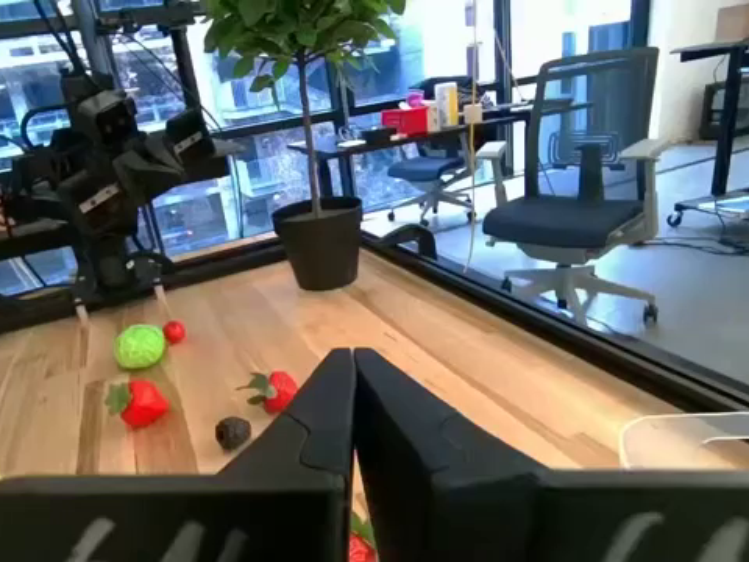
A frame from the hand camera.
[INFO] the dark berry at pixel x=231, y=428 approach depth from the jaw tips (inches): 8.8
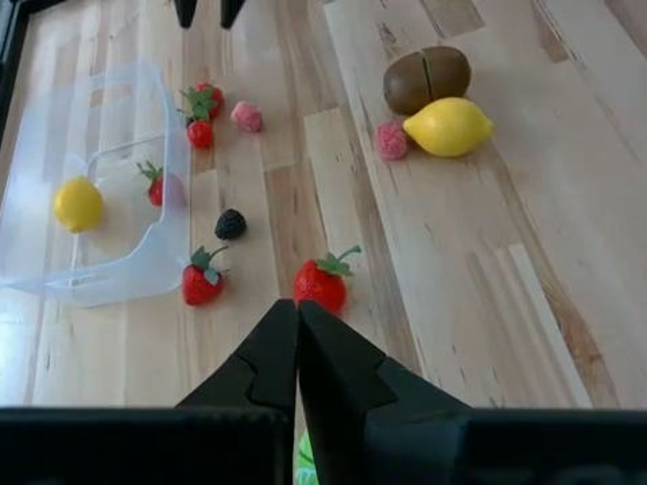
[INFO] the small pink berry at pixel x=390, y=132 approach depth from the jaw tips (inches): 10.0
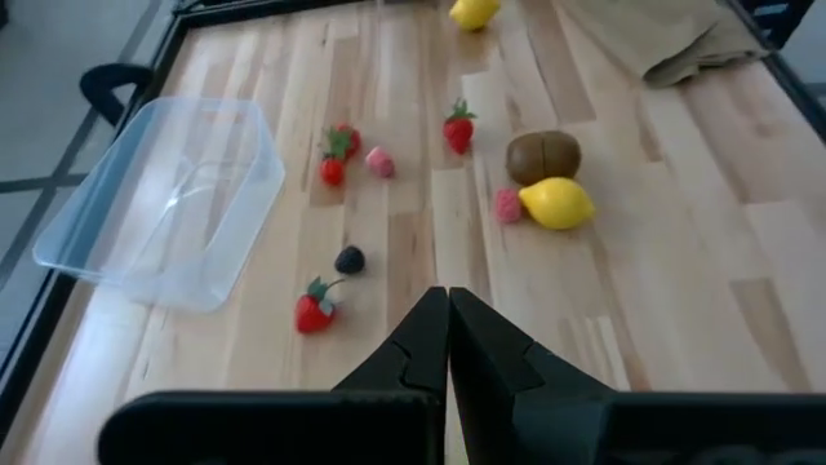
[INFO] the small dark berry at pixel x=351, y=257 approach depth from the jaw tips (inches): 9.1
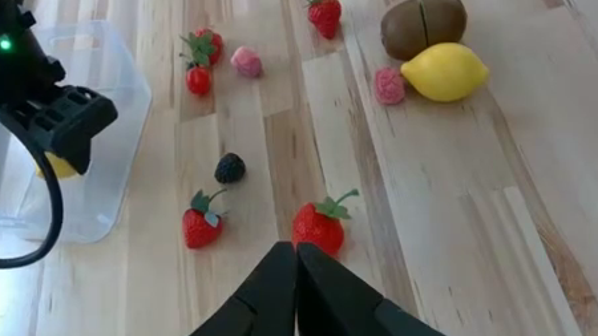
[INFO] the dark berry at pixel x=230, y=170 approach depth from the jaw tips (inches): 9.4
